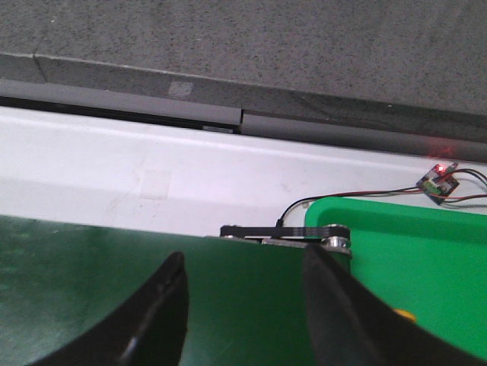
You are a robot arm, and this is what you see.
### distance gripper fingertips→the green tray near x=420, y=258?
About 0.342 m.

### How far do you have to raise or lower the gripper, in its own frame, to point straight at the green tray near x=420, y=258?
0.152 m down.

